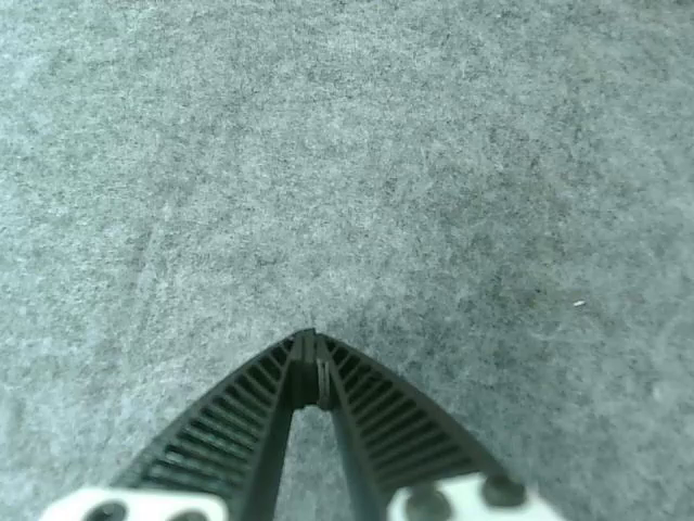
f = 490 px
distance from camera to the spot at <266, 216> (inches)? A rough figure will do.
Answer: 7
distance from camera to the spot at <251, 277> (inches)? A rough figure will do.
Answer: 7
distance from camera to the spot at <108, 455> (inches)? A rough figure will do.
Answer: 6
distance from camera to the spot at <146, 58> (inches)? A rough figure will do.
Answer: 8
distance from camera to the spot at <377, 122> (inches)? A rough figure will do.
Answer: 7
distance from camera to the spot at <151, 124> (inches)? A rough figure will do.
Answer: 7
